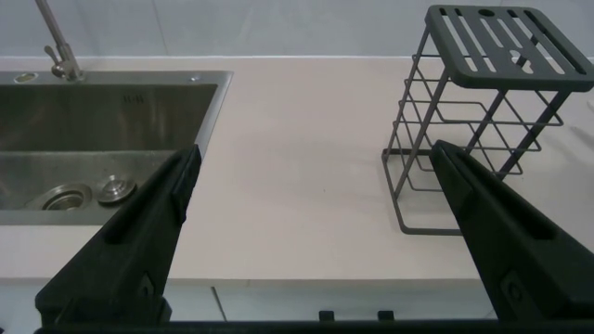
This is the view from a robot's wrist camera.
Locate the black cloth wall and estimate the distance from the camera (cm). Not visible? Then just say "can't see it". can't see it
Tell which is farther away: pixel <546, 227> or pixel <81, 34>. pixel <81, 34>
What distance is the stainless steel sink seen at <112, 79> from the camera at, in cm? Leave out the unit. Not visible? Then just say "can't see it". 65.1
